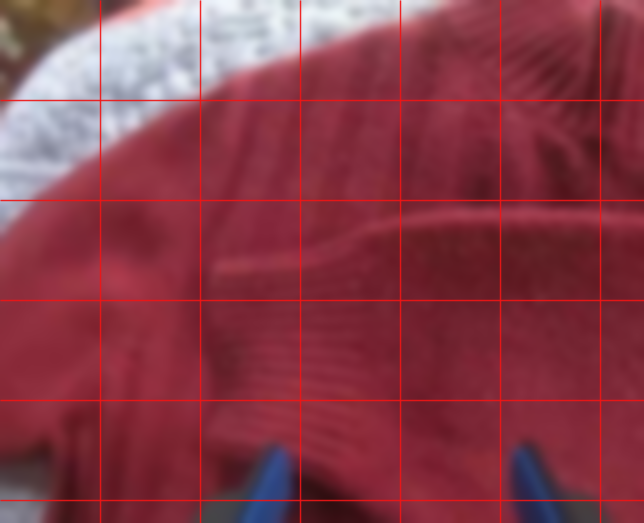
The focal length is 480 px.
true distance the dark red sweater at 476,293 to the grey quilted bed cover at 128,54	36 cm
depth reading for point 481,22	19 cm
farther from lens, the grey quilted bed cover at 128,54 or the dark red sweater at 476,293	the grey quilted bed cover
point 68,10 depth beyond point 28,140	149 cm
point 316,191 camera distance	21 cm
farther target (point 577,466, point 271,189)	point 271,189
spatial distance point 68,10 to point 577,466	258 cm
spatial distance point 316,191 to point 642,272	14 cm
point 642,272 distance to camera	13 cm
